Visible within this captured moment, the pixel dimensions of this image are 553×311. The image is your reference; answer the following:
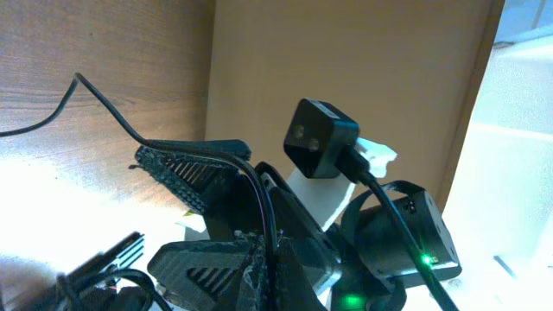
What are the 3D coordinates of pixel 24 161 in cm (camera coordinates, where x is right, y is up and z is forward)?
(-35.8, -0.8, 39.4)

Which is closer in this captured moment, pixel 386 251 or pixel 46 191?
pixel 386 251

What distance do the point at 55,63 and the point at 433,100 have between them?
33.30 inches

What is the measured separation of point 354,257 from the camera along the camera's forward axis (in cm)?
23.2

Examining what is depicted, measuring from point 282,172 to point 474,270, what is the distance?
2.278m

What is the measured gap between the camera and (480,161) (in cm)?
199.6

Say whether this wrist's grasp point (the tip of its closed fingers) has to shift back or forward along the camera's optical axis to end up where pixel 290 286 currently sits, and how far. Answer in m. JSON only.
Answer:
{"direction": "back", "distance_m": 0.032}

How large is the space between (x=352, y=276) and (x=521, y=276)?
2767mm

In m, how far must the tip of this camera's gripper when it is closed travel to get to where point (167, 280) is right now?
0.055

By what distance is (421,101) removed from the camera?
0.784m

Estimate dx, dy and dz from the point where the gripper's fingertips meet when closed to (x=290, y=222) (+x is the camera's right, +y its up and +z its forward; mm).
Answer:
(9, -6, 74)

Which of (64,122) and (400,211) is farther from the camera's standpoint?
(64,122)

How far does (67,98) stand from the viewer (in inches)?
17.30

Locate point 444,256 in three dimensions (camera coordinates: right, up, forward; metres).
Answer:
(0.115, -0.069, 0.191)

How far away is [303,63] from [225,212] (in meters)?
0.717

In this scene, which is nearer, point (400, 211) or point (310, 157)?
point (310, 157)

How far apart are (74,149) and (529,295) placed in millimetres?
3064

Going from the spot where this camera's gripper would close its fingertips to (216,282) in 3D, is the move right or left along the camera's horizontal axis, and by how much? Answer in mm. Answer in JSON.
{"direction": "left", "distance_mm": 27}

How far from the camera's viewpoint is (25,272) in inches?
16.77

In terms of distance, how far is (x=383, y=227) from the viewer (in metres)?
0.210

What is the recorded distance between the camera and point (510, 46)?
5.123 feet

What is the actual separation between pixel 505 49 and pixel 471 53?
4.134ft

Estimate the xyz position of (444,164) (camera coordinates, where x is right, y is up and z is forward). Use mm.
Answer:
(476, -24, 792)

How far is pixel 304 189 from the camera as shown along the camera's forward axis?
201 mm

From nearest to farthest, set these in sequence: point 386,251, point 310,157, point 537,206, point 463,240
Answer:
point 310,157 < point 386,251 < point 537,206 < point 463,240

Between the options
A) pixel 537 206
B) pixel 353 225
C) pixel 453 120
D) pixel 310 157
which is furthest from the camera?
pixel 537 206

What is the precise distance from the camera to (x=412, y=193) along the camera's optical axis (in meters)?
0.224
